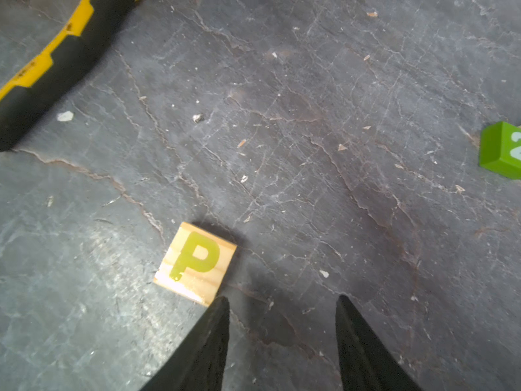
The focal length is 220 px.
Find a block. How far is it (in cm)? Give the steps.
Pixel: (197, 258)
Endpoints: (167, 251), (223, 277)
Span in pixels = sqrt((223 - 167)^2 + (277 - 251)^2) = 62 px
Actual span ≈ 2.9 cm
Depth = focal length * actual span / span in pixels = 220 * 2.9 / 62 = 10.3 cm
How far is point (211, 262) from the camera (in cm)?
10.9
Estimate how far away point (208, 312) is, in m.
0.08
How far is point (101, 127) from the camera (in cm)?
12.8
